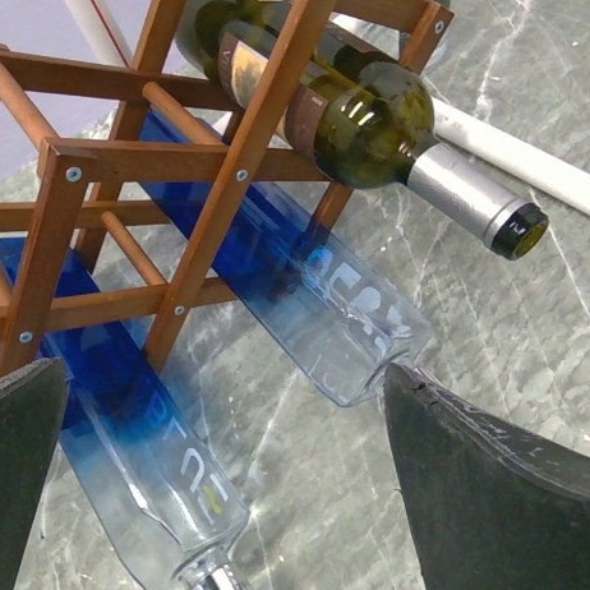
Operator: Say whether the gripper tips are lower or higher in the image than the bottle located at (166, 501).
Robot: higher
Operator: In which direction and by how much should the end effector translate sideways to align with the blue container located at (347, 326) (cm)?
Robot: 6.4 to the right
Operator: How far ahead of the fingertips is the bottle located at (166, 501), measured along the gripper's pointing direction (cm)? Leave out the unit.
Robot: 3.0
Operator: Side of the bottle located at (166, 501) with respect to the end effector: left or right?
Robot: left
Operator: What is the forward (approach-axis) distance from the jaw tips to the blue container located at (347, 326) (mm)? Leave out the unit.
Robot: 114
